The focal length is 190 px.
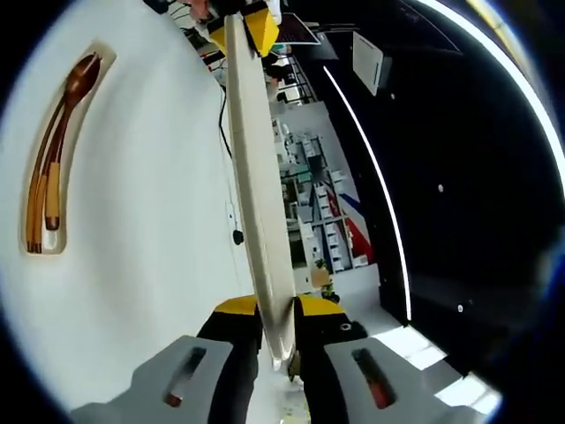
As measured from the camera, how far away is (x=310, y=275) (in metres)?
2.63

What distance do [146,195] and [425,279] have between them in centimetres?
389.1

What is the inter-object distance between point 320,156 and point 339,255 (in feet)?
8.55

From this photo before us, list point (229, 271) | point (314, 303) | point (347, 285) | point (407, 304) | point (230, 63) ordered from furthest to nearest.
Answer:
1. point (347, 285)
2. point (407, 304)
3. point (229, 271)
4. point (314, 303)
5. point (230, 63)

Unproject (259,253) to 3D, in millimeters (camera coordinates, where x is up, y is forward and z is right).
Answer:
(-18, 76, -9)

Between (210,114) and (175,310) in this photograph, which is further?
(210,114)

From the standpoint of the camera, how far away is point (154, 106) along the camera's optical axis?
218 mm

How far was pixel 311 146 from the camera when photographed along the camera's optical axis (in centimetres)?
511.6

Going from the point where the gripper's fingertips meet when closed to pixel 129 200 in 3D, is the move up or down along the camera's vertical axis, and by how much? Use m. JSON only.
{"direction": "up", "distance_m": 0.069}

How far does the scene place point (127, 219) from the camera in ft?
0.52

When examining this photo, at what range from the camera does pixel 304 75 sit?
15.450 ft

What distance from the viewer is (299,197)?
502.3cm

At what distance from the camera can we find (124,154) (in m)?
0.16

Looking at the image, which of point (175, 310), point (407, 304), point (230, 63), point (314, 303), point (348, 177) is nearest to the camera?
point (230, 63)

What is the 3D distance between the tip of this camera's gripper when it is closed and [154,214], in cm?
20.1

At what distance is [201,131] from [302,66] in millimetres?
6152

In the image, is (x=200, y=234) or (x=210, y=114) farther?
(x=210, y=114)

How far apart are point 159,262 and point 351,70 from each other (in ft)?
15.40

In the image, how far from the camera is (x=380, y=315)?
12.143 ft

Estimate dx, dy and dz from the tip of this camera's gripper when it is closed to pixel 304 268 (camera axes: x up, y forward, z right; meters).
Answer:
(-0.781, 2.463, 0.334)

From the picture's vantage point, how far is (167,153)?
0.824ft

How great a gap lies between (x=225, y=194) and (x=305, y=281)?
7.825 ft

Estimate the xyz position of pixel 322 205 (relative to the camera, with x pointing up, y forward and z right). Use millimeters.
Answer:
(160, 4951, 1147)

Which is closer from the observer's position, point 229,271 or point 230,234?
point 229,271

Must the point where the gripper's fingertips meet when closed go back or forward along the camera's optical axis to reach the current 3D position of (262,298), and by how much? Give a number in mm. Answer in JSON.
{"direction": "back", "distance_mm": 49}

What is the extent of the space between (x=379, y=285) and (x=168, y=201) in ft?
17.99

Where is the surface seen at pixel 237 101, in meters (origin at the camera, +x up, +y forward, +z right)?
(0.047, 0.068, -0.018)
